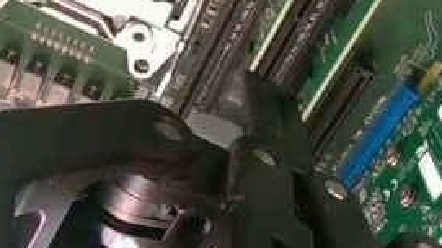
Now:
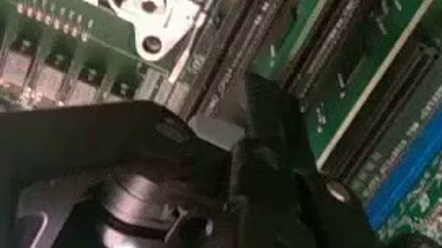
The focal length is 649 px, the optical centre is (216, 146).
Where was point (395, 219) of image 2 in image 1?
hidden
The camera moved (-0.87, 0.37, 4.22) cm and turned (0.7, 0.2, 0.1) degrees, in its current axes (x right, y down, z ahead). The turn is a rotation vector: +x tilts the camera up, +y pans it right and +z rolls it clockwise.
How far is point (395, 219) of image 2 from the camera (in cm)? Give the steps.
Same point in image 1: hidden, so can't triangulate
Estimated depth ≈ 19.6 cm
